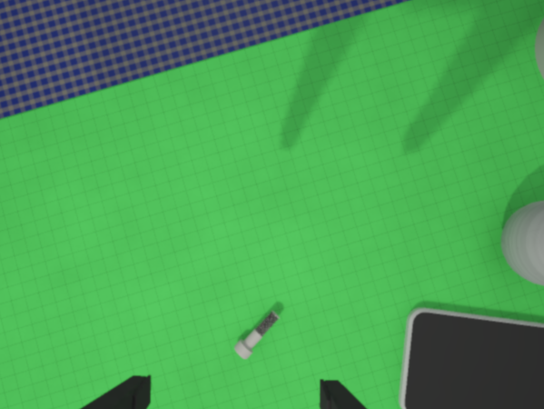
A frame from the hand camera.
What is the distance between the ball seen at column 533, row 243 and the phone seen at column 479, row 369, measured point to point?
3.8 inches
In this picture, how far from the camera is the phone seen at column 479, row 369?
11.3 inches
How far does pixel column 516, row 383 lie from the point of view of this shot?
11.3 inches
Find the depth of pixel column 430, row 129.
12.1 inches
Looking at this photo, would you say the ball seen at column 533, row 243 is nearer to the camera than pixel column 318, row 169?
yes
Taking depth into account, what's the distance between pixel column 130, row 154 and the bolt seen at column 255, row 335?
6.3 inches
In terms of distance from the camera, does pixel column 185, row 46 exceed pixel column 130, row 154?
yes
